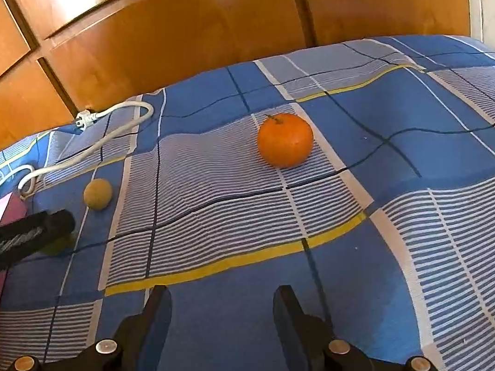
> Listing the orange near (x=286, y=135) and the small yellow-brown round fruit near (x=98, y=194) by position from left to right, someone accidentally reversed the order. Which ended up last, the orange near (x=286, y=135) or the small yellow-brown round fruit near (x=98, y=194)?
the small yellow-brown round fruit
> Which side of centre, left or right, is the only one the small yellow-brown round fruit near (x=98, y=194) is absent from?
right
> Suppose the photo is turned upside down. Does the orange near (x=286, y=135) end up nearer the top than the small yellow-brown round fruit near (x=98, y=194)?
no
